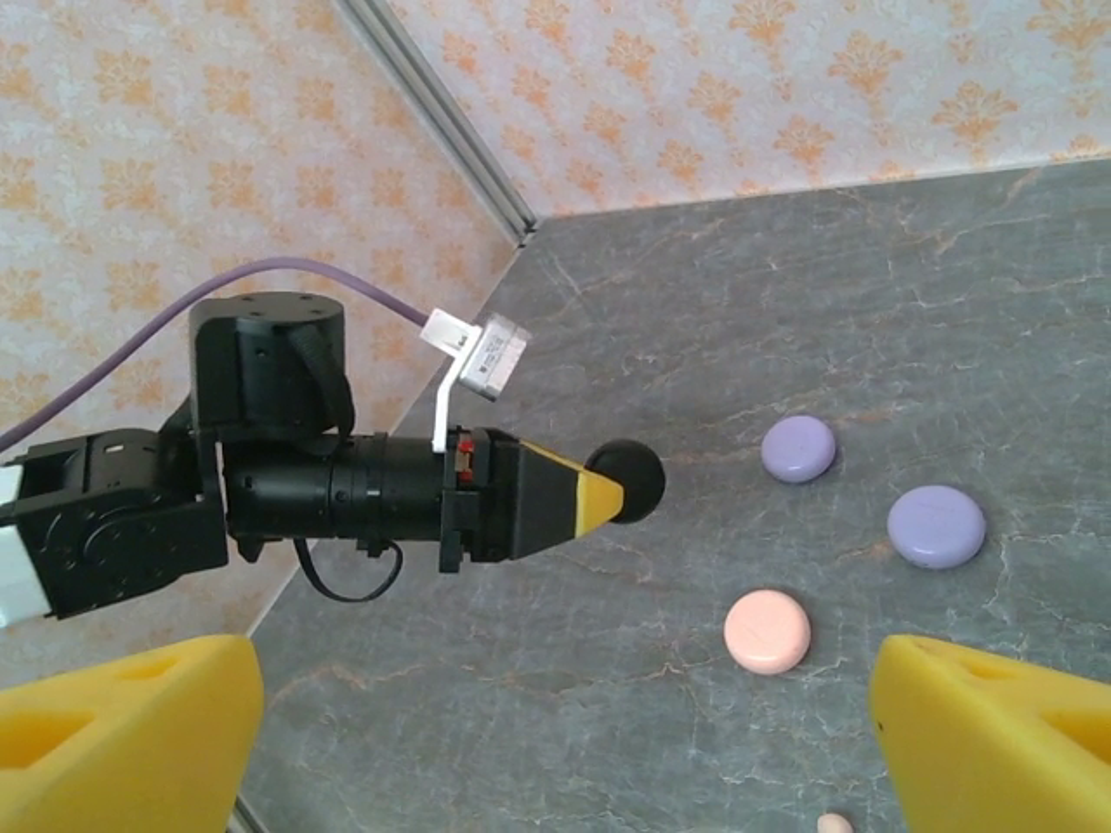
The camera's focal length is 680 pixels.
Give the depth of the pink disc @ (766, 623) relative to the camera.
39.5 centimeters.
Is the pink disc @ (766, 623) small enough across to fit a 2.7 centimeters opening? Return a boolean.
False
